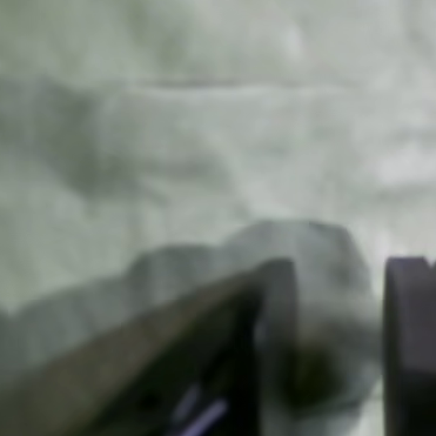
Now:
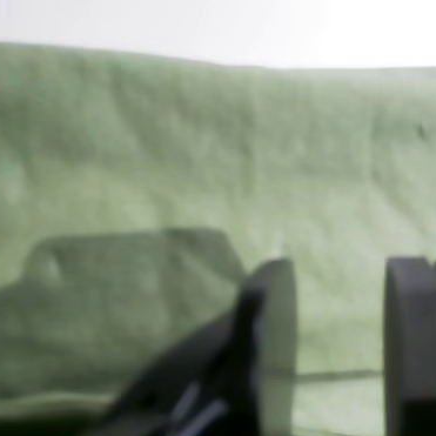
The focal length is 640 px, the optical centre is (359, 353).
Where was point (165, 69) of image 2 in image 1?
out of view
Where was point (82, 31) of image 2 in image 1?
out of view
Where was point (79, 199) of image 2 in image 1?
out of view
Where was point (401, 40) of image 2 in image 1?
out of view
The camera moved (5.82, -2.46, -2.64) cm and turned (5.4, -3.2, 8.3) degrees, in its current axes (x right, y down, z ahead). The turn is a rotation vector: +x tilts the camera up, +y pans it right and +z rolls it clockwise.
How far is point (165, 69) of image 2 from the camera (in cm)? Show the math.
In image 1: out of view, so can't triangulate
Depth ~ 16.2 cm
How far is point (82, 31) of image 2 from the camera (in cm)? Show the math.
In image 1: out of view, so can't triangulate
Depth ~ 15.5 cm
